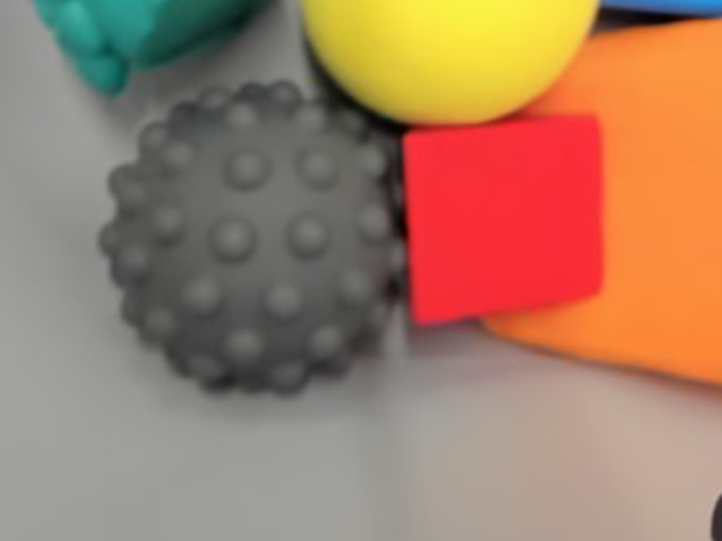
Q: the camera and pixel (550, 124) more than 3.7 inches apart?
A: yes
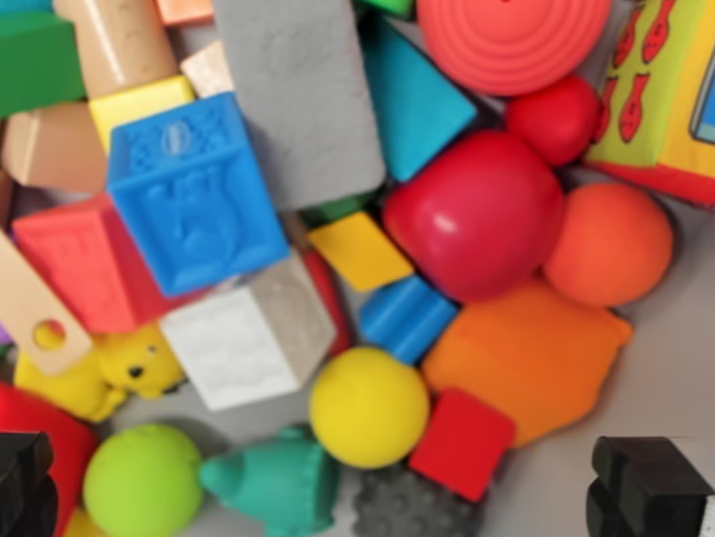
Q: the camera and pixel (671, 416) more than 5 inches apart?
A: yes
